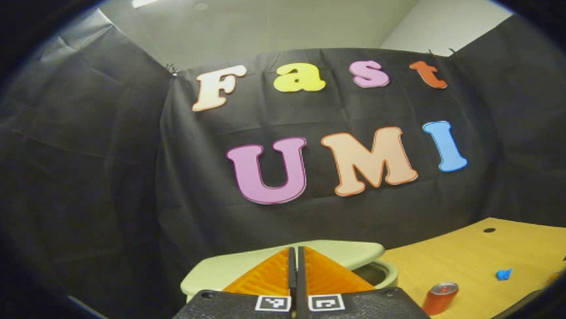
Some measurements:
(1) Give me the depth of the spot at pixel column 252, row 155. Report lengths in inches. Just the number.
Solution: 32.7
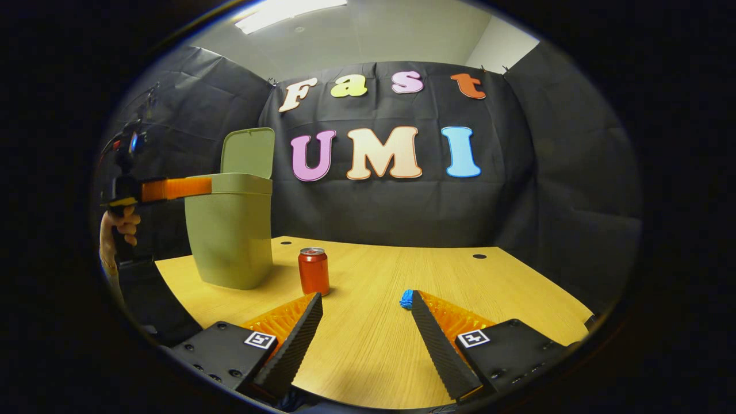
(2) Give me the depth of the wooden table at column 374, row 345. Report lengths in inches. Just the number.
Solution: 8.2
